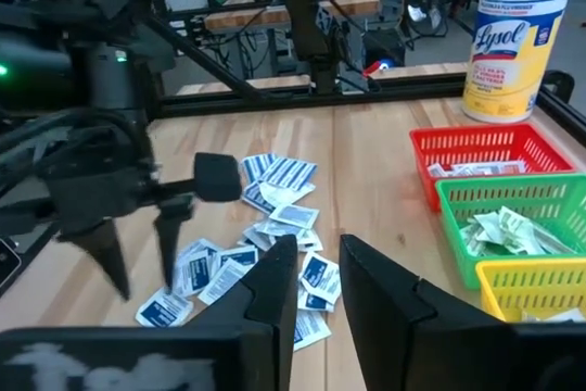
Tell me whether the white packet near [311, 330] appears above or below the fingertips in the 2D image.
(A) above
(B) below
(B)
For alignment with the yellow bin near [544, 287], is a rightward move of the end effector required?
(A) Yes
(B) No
(A)
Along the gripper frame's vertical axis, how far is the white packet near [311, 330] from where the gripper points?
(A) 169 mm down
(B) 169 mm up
(A)
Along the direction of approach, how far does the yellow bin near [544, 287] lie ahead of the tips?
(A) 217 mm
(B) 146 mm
(B)
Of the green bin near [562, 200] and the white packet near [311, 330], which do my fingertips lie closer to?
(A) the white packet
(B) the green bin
(A)
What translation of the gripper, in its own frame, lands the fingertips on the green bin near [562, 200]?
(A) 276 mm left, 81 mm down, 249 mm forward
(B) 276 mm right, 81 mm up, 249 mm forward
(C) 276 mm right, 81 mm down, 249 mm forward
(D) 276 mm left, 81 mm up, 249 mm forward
(C)
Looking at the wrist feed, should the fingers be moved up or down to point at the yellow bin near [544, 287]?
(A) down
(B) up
(A)
